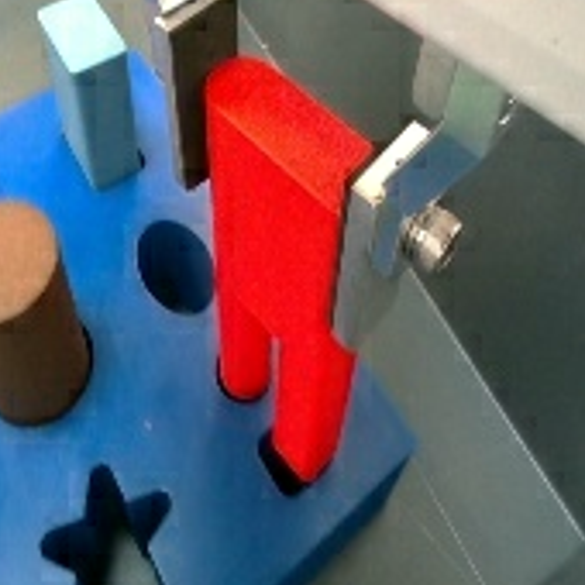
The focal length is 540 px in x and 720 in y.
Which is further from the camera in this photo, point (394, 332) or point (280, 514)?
point (394, 332)

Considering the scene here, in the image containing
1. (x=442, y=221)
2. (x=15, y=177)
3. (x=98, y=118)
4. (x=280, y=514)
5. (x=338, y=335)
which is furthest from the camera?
(x=15, y=177)

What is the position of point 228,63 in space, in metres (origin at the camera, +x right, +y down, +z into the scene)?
(-0.017, -0.044, 0.141)

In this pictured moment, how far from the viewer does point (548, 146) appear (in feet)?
0.82

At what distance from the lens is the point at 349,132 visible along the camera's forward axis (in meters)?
0.13

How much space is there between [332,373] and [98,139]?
5.88 inches

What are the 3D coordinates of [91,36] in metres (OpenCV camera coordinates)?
(-0.086, -0.082, 0.228)

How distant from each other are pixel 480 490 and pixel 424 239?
182 mm

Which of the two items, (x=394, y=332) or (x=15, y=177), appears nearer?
(x=15, y=177)

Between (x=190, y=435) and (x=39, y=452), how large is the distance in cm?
5.7

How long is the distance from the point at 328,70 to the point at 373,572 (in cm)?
23.6

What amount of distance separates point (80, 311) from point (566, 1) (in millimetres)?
201

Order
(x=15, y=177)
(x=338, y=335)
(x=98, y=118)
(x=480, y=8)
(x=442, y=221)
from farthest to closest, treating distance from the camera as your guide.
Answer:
(x=15, y=177)
(x=98, y=118)
(x=338, y=335)
(x=442, y=221)
(x=480, y=8)

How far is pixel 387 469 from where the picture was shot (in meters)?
0.21

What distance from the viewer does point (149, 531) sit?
0.652 ft

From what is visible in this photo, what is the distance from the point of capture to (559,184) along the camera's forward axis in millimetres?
249

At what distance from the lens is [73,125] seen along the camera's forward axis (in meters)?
0.25

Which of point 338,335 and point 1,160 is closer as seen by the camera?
point 338,335

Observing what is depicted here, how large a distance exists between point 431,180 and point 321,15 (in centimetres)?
27.2

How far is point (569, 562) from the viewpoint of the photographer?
0.793 ft

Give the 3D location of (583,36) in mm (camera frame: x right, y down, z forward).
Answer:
(34, -23, 67)

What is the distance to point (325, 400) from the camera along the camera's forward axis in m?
0.16

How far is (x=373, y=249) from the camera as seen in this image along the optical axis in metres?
0.11
